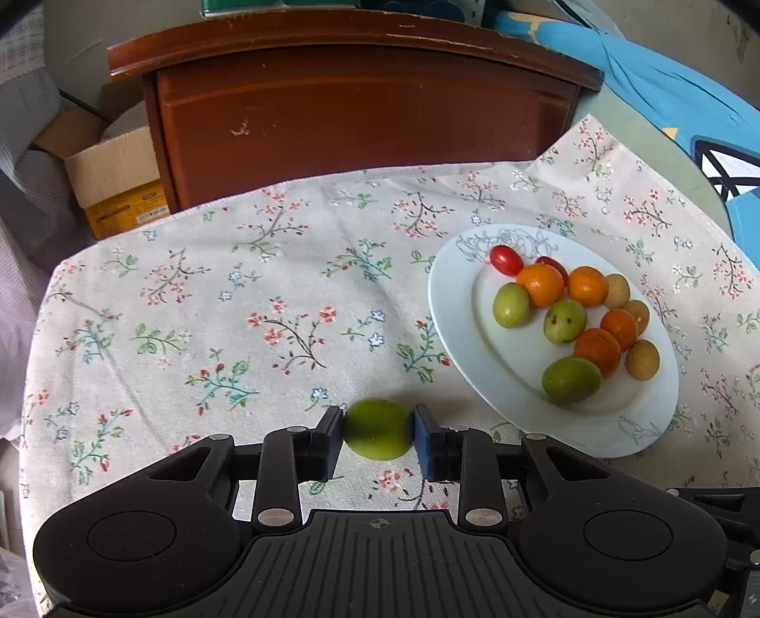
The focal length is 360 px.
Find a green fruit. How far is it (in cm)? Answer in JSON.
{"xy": [378, 429], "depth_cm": 14.0}
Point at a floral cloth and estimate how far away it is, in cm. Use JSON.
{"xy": [266, 304], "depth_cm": 22.0}
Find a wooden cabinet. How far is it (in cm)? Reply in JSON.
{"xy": [361, 114], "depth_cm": 26.8}
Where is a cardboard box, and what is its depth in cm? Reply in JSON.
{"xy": [114, 181], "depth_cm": 30.0}
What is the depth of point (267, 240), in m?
0.256
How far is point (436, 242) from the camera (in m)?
0.275
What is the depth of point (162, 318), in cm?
20.3
